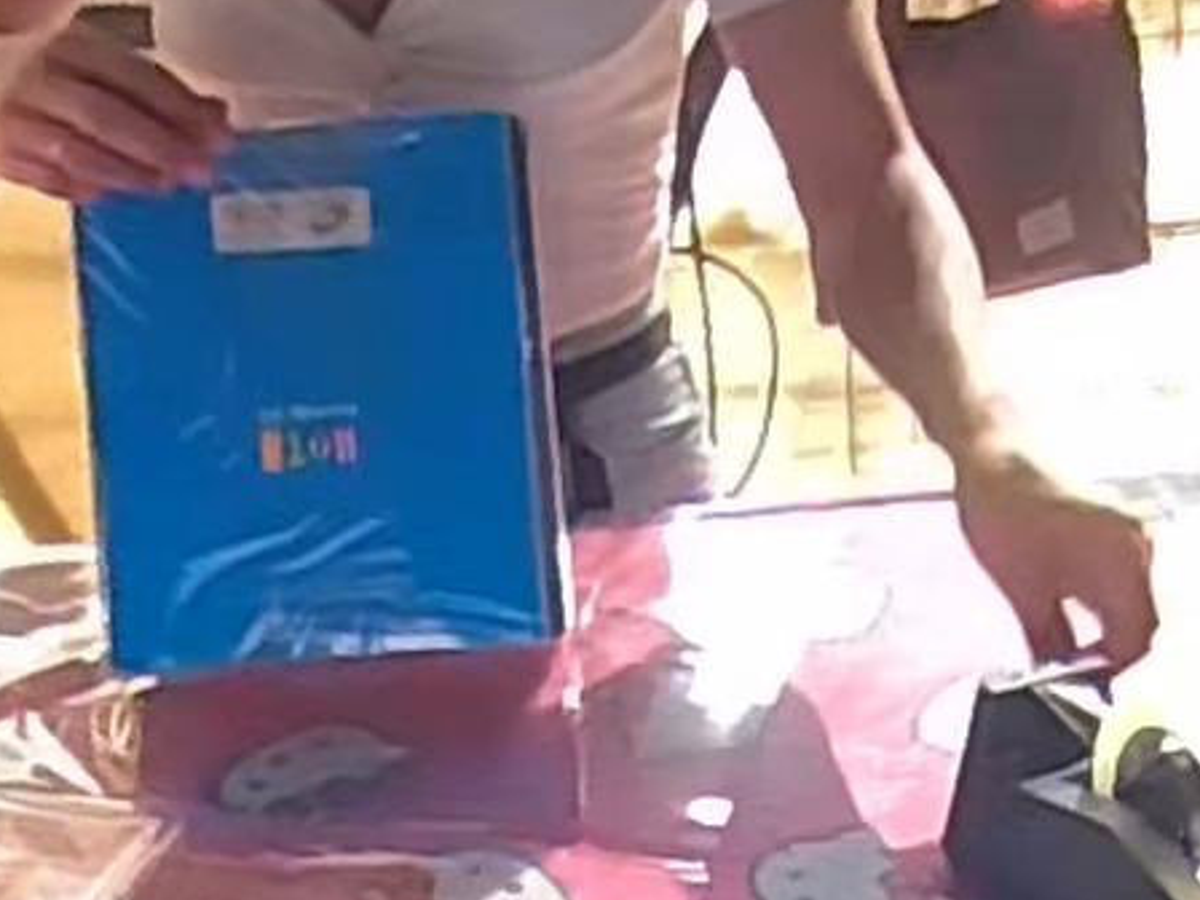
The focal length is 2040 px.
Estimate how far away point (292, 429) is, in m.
0.954
